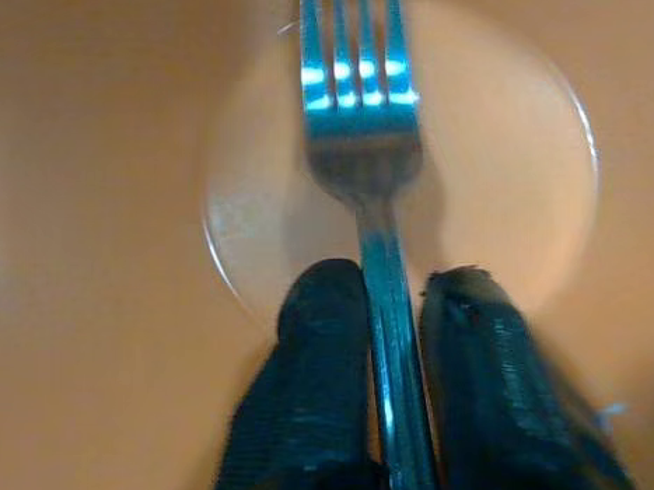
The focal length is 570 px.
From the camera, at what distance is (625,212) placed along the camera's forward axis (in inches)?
4.92

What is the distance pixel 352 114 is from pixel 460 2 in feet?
0.137

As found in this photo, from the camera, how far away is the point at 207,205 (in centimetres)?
12.5

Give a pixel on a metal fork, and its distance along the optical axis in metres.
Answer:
[356, 100], 0.115 metres

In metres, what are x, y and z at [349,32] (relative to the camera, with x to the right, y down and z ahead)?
(0.005, -0.047, 0.125)

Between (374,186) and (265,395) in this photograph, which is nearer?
(265,395)

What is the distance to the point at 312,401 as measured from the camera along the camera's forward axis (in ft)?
0.210

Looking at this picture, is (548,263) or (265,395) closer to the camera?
(265,395)

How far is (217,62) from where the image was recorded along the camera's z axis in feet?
0.417

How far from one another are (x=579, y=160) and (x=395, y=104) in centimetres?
4.7

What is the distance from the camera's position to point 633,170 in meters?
0.126

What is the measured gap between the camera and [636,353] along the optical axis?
11.7cm

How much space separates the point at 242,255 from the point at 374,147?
3.7 centimetres

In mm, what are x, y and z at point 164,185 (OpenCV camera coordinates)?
(-35, -13, 124)

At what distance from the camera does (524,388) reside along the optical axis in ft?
0.204

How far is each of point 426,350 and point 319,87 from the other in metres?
0.064

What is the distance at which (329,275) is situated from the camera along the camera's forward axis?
8.4 centimetres
